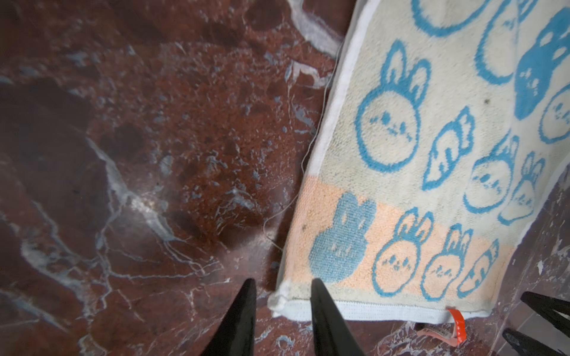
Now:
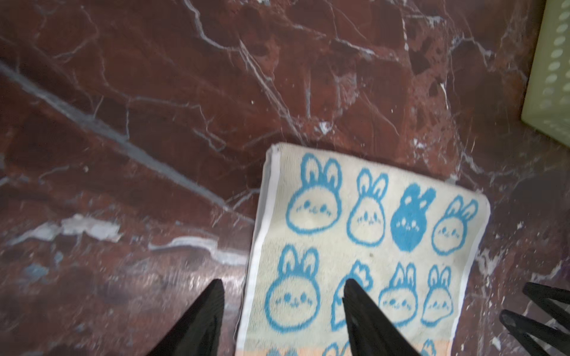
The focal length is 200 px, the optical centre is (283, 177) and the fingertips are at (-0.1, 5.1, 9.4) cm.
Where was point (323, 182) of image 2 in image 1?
out of view
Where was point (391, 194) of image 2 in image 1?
[535, 18]
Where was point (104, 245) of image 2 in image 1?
out of view
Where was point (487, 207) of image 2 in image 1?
out of view
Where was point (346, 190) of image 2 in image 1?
out of view
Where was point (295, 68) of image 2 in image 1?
out of view
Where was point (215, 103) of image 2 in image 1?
out of view
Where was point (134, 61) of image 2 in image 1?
out of view
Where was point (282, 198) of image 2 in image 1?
out of view
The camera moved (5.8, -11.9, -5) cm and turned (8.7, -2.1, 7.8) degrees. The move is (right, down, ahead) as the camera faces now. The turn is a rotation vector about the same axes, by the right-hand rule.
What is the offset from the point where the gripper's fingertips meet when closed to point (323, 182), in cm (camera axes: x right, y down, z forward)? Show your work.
Same point in image 1: out of view, so can't triangulate
Estimated depth ~ 17.1 cm
Right of the camera = (x - centre x) * depth / focal length = (323 - 283) * 17.1 / 200 = 3.4 cm
Down from the camera = (y - centre y) * depth / focal length = (182 - 177) * 17.1 / 200 = 0.4 cm
From the fingertips = (right, down, depth) - fingertips = (3.4, 0.4, 17.1) - (-0.1, 5.1, 9.4) = (3.5, -4.7, 7.7) cm
Is that point where the fingertips would close? no
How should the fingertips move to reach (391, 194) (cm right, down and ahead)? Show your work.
Same point in image 1: (535, 18)
Lens distortion: small
Corrected for the turn = (535, 18) rotated by (-8.7, 2.1, -7.8) degrees = (504, 28)
Shift in y = 28 - 194 = -166 px
Pixels from centre = 28 - 177 = -149 px
Depth = (focal length * move down - pixels from centre * move ahead) / shift = (200 * (-11.9) - (-149) * (-5)) / (-166) = (-2380 - 745) / (-166) = -3125 / (-166) = 18.8 cm
Right of the camera = (x - centre x) * depth / focal length = (391 - 283) * 18.8 / 200 = 10.2 cm
Down from the camera = (y - centre y) * depth / focal length = (194 - 177) * 18.8 / 200 = 1.6 cm
From the fingertips = (right, down, depth) - fingertips = (10.2, 1.6, 18.8) - (-0.1, 5.1, 9.4) = (10.3, -3.5, 9.4) cm
Is that point where the fingertips would close? no
